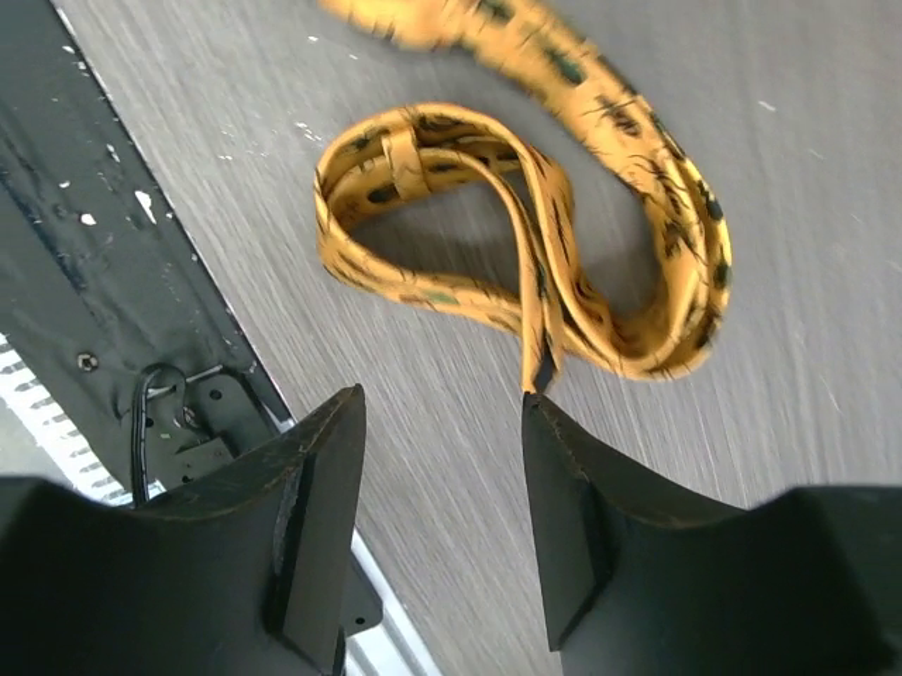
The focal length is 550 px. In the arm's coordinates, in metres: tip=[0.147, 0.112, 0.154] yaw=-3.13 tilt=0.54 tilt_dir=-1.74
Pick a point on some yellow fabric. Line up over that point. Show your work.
Yellow fabric: at (409, 154)
Going straight down, the gripper lands at: (423, 302)
Offset right in the picture ≈ -0.005 m
Offset up in the picture ≈ 0.062 m
Picture right, in the arm's axes = (cos(yaw), sin(yaw)) = (cos(-3.13), sin(-3.13)) = (-1.000, -0.012)
Picture up, in the arm's axes = (-sin(yaw), cos(yaw)) = (0.012, -1.000)
Move = offset right × picture right + offset up × picture up = -0.005 × (-1.000, -0.012) + 0.062 × (0.012, -1.000) = (0.006, -0.062) m
Target = tip + move = (0.147, 0.112) + (0.006, -0.062) = (0.153, 0.050) m
Distance to move = √(0.006² + (-0.062)²) = 0.062 m
Already lined up (within 0.02 m)? 0.062 ≥ 0.02, so no
